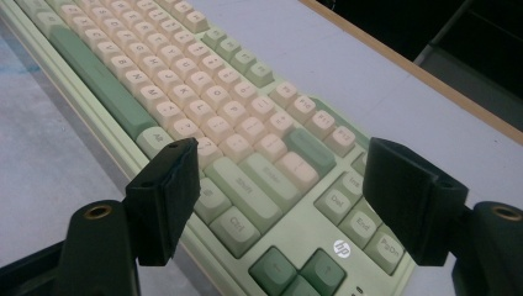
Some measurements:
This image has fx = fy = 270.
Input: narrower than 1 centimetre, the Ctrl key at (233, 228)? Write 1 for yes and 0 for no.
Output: 0
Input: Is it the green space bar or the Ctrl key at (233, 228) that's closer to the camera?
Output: Pretty sure it's the Ctrl key.
